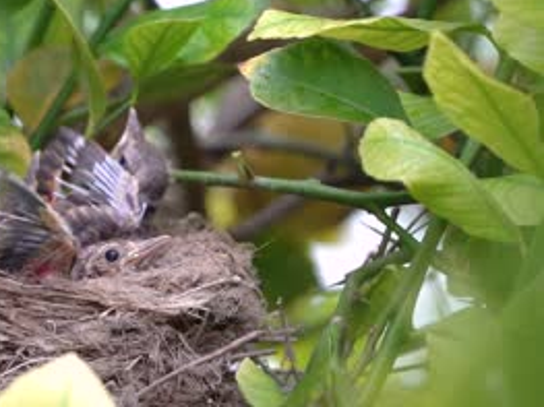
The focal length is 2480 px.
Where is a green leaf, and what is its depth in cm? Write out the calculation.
Location: (352, 29)
Edges: (255, 25), (464, 27)
Apparent span = sqrt((464 - 255)^2 + (27 - 25)^2) = 209 px
Physical span ≈ 7.3 cm
Depth = focal length * physical span / apparent span = 2480 * 7.3 / 209 = 86.6 cm
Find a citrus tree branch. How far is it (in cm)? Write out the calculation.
Location: (296, 189)
Edges: (172, 172), (414, 201)
Apparent span = sqrt((414 - 172)^2 + (201 - 172)^2) = 244 px
Physical span ≈ 9.1 cm
Depth = focal length * physical span / apparent span = 2480 * 9.1 / 244 = 92.5 cm
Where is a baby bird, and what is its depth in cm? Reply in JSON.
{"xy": [32, 234], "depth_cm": 104.2}
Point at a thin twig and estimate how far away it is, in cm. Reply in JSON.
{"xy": [112, 21], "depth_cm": 105.0}
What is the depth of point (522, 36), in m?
0.811
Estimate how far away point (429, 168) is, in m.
0.793
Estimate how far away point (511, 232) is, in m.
0.791
